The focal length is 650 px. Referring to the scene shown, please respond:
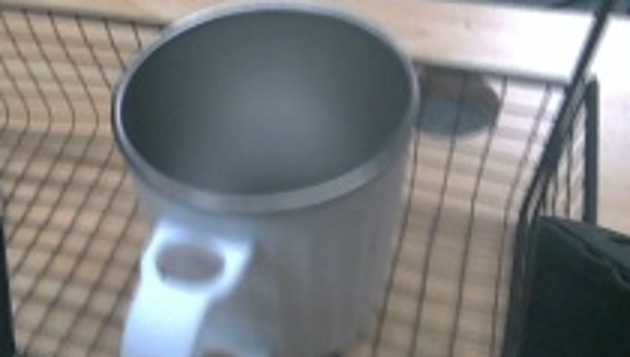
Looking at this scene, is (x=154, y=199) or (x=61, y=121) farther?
(x=61, y=121)

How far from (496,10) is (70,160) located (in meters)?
0.24

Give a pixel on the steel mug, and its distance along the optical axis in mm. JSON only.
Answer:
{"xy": [268, 175], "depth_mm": 244}

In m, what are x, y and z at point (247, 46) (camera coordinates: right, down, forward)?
(-0.023, -0.044, 0.221)

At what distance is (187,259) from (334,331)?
7.0 centimetres

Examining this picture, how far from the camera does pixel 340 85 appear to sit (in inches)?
8.75

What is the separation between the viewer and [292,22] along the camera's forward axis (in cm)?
21.6

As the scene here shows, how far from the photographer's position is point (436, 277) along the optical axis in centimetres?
26.4

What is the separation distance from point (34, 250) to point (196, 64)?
124 millimetres

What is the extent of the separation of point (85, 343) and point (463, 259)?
153 millimetres

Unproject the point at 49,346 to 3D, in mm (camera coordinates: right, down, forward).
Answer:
(-105, 67, 243)

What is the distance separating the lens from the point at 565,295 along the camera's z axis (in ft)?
0.30

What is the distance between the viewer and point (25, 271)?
0.27 meters

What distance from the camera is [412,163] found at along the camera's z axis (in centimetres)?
30.5

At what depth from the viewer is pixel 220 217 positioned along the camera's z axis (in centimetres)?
16.7

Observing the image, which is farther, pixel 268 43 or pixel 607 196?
pixel 607 196

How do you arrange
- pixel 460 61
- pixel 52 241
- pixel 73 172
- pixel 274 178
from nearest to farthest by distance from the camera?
pixel 274 178, pixel 52 241, pixel 73 172, pixel 460 61

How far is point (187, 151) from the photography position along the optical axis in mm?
226
